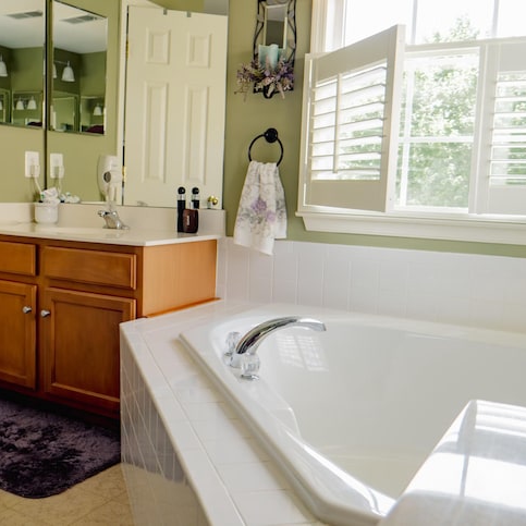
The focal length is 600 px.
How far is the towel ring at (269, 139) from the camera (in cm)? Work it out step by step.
Endpoints: (277, 129), (277, 166)
Physical size ~ 17.2 cm
Size in pixels = 166 - 129 = 37 px
Depth = focal length * physical size / size in pixels = 600 * 17.2 / 37 = 278.9 cm
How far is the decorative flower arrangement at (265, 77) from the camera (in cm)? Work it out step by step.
Endpoints: (236, 79), (294, 79)
Physical size ~ 26.3 cm
Size in pixels = 294 - 236 = 58 px
Depth = focal length * physical size / size in pixels = 600 * 26.3 / 58 = 272.1 cm
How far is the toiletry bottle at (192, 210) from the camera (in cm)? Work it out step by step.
Endpoints: (192, 187), (190, 233)
Physical size ~ 22.5 cm
Size in pixels = sqrt((192 - 190)**2 + (233 - 187)**2) = 46 px
Depth = focal length * physical size / size in pixels = 600 * 22.5 / 46 = 293.5 cm
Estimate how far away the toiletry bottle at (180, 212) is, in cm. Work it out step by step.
Endpoints: (181, 186), (180, 233)
Physical size ~ 23.1 cm
Size in pixels = sqrt((181 - 180)**2 + (233 - 186)**2) = 47 px
Depth = focal length * physical size / size in pixels = 600 * 23.1 / 47 = 294.9 cm
